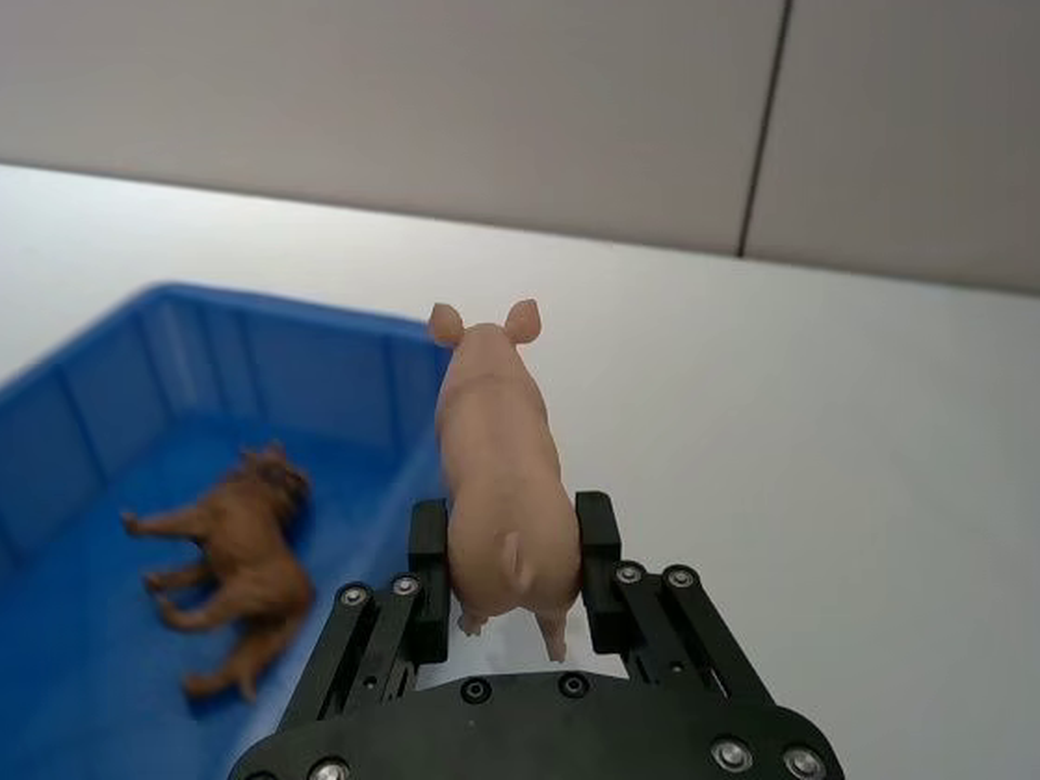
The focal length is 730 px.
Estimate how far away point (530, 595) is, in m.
0.157
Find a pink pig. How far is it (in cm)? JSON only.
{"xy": [498, 446], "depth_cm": 17.1}
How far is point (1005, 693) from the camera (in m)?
0.254
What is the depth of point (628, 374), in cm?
41.2
